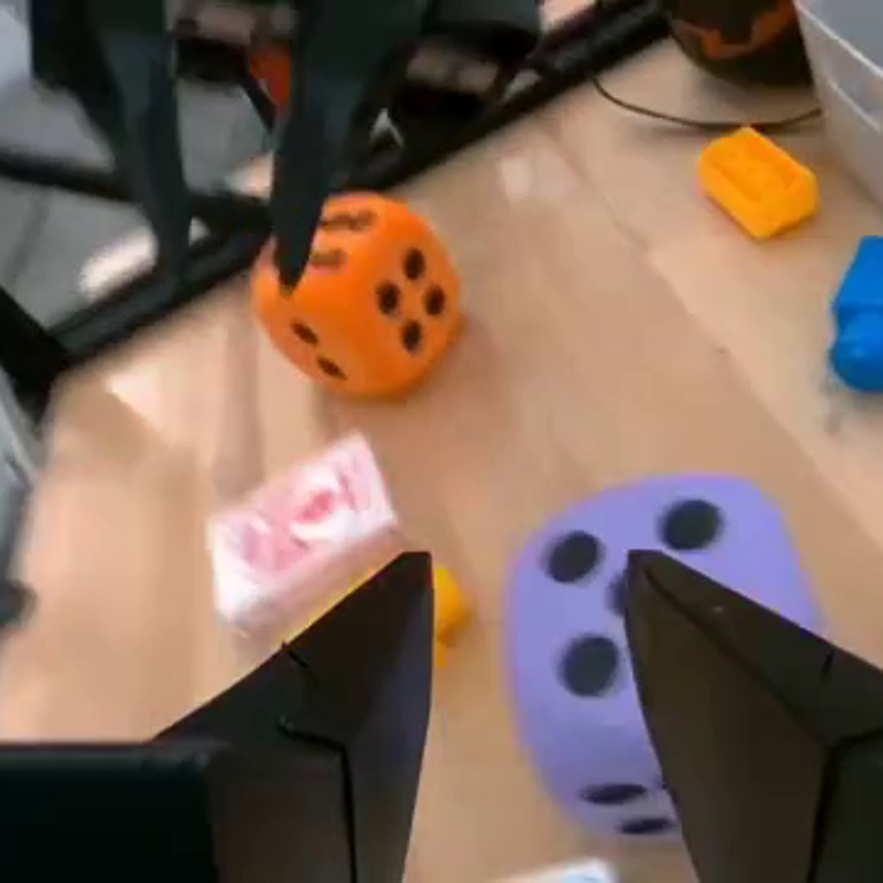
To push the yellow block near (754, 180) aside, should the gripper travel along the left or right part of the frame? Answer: right
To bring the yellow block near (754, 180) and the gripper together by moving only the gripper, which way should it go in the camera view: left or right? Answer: right
